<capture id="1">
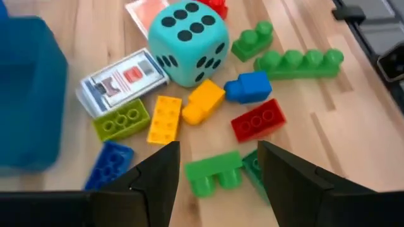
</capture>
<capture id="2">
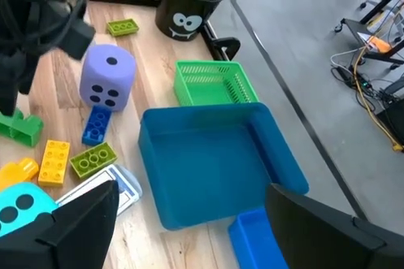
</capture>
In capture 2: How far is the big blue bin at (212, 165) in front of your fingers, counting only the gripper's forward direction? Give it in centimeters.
Looking down the gripper's axis, the fingertips are behind the big blue bin at (212, 165) by 34.2cm.
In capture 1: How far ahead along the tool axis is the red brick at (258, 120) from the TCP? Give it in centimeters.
Moving straight along its axis, the tool tip reaches the level of the red brick at (258, 120) after 14.4cm.
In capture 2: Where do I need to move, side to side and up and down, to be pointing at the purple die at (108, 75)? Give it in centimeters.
The horizontal and vertical correction to target the purple die at (108, 75) is 10.1cm left and 1.7cm up.
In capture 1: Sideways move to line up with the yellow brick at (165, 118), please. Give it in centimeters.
I need to move sideways to line up with the yellow brick at (165, 118), and the move is 5.8cm left.
